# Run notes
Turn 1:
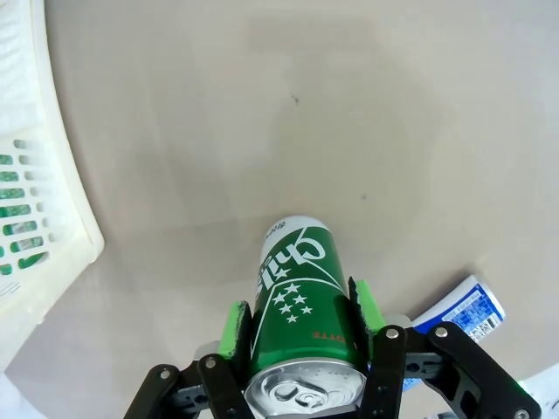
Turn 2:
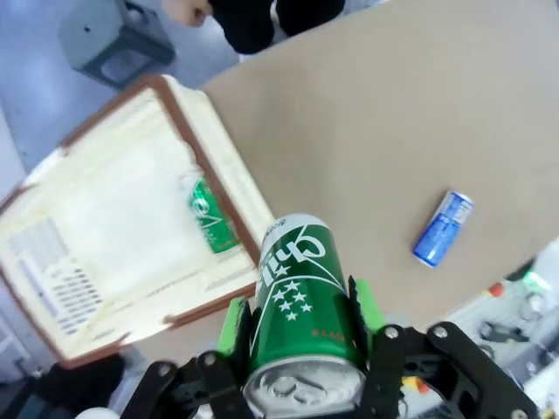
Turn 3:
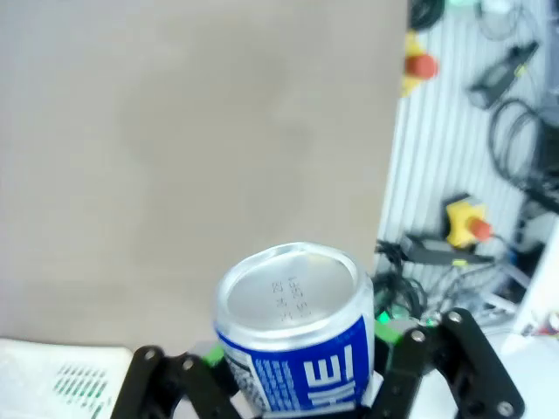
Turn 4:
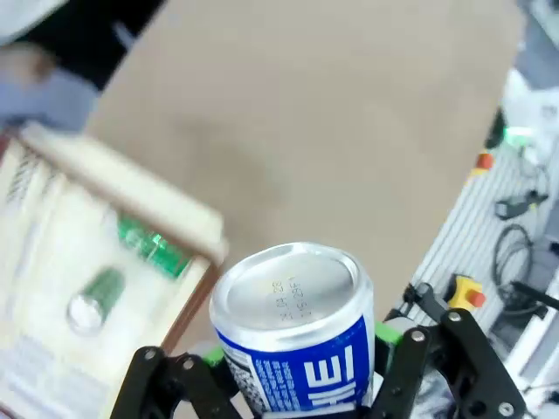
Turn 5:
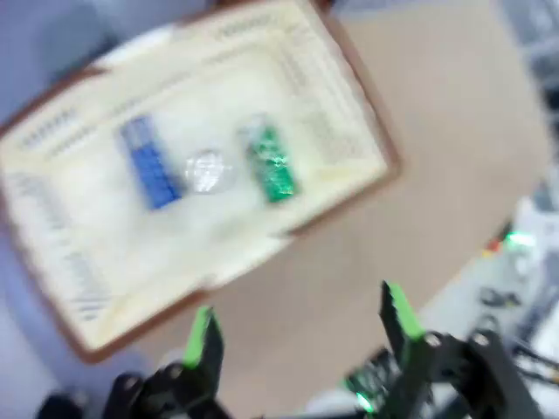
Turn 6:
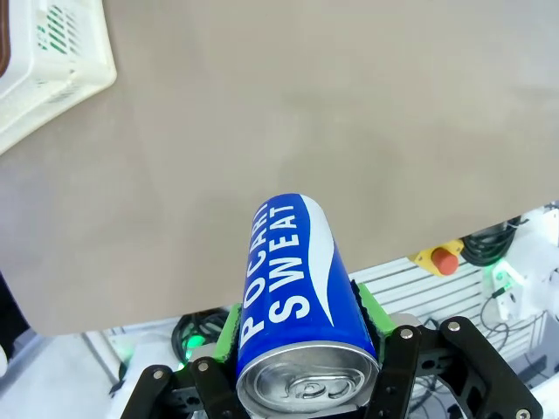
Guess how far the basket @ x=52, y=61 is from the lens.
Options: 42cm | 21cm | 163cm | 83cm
21cm
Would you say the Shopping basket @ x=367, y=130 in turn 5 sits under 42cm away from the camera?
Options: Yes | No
Yes
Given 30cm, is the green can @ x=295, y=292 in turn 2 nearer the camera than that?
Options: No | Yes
Yes
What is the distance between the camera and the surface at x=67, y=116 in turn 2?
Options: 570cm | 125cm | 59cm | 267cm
125cm
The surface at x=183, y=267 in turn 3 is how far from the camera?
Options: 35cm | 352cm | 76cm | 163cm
35cm
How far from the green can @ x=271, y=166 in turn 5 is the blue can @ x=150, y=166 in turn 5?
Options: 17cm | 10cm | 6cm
17cm
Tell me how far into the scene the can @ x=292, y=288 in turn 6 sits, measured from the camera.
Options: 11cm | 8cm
11cm
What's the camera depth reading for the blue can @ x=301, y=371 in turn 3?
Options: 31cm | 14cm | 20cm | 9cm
9cm
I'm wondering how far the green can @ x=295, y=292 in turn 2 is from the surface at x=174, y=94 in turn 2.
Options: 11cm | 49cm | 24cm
24cm
